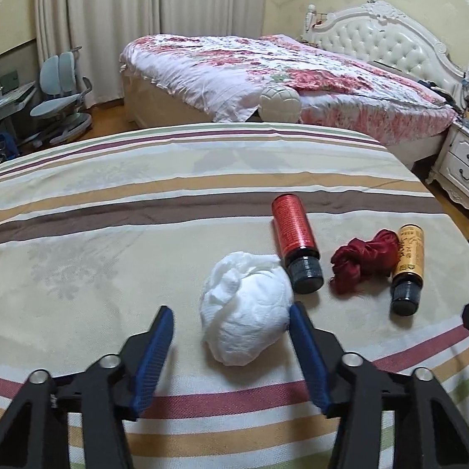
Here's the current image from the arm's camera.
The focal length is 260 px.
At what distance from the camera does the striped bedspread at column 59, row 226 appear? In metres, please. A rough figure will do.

~0.18 metres

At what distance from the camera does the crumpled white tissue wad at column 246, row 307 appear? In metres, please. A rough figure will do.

~0.10 metres

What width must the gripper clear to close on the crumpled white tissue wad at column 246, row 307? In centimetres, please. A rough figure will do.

~4 centimetres

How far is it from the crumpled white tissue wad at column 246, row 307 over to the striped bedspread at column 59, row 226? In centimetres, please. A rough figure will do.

~18 centimetres

